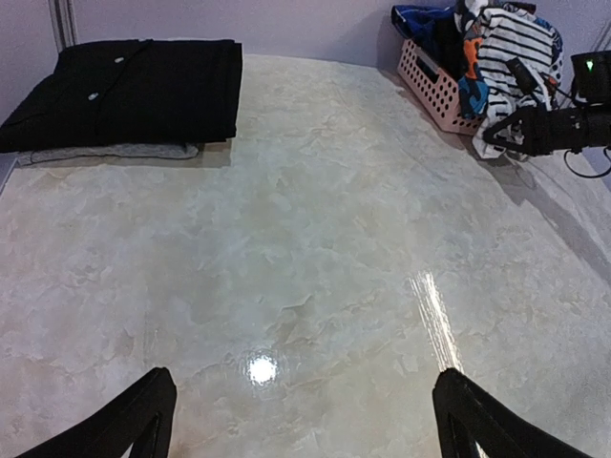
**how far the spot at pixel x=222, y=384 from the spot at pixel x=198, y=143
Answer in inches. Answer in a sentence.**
Measured point to point, the spot at pixel x=222, y=384 and the spot at pixel x=198, y=143 are 9 inches apart.

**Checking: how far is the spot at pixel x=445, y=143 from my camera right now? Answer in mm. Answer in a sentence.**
The estimated depth of the spot at pixel x=445, y=143 from the camera is 438 millimeters.

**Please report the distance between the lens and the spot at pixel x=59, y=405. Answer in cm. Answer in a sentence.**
Looking through the camera, the spot at pixel x=59, y=405 is about 16 centimeters away.

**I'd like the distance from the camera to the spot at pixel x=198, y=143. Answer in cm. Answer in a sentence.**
Seen from the camera, the spot at pixel x=198, y=143 lies at a depth of 31 centimeters.

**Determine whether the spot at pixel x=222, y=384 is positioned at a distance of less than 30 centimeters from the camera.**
yes

